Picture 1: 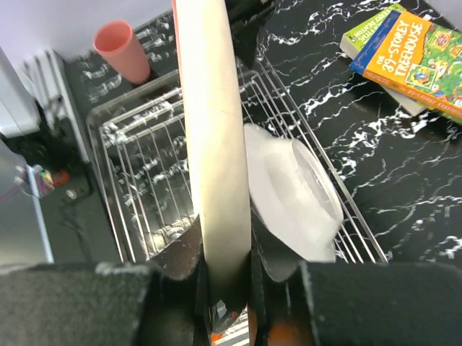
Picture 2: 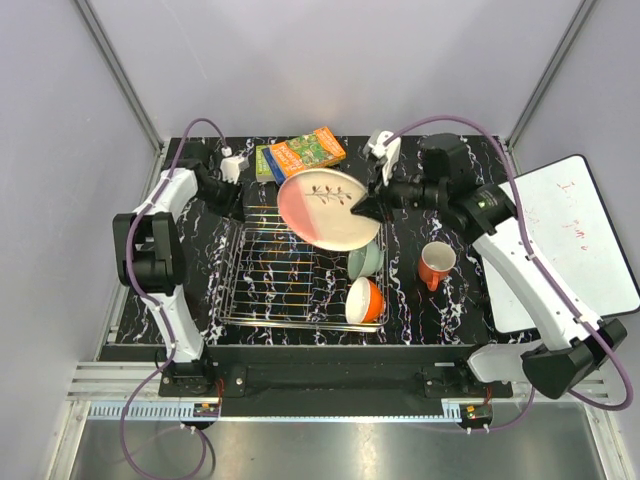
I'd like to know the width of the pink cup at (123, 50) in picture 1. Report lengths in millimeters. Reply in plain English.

Around 73 millimetres across.

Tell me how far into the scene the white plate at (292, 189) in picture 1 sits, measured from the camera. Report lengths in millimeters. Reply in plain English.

Somewhere near 290 millimetres.

